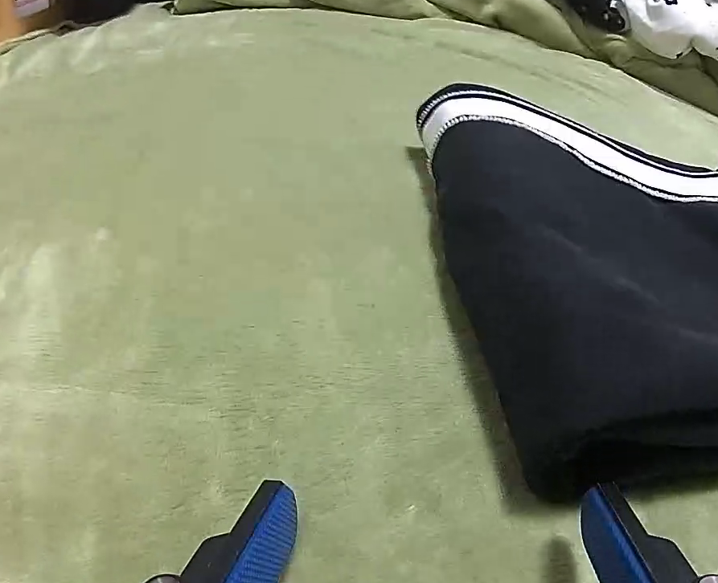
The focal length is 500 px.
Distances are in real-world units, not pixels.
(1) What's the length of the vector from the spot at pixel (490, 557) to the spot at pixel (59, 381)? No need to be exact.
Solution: 13 cm
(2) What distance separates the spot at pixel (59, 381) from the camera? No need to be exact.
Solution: 13 cm
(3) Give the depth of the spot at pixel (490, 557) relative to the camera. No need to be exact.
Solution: 10 cm
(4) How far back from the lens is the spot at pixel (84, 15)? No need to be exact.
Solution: 68 cm
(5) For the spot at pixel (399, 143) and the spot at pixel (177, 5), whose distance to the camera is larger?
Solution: the spot at pixel (177, 5)
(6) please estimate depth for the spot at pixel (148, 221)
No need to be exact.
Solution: 20 cm
